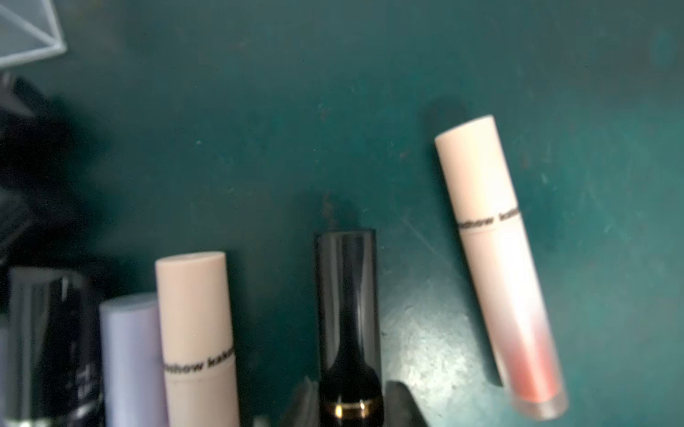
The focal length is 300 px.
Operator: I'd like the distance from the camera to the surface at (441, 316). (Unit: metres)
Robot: 0.108 metres
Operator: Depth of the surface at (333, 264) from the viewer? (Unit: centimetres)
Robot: 7.8 centimetres
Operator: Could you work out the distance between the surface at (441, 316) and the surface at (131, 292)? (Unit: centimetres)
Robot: 10.5 centimetres
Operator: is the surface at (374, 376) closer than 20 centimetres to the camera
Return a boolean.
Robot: true
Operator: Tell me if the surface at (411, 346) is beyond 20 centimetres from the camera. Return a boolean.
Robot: false
